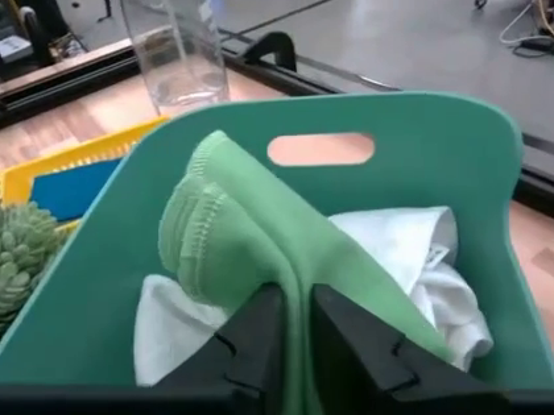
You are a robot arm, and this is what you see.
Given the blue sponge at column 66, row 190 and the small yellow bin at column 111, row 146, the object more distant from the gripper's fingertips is the small yellow bin.
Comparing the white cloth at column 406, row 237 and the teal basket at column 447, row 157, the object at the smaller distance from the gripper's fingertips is the white cloth.
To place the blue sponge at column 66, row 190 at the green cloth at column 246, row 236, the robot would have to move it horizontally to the right in the image.
